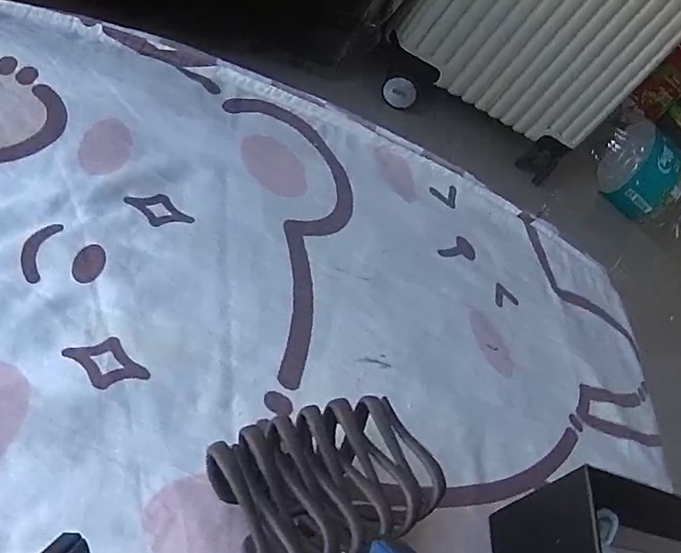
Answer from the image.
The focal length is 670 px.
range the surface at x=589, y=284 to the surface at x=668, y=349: 22.4 inches
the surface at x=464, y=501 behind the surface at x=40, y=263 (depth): 1.9 inches
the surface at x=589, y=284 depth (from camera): 21.7 inches
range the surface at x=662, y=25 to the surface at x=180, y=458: 35.8 inches
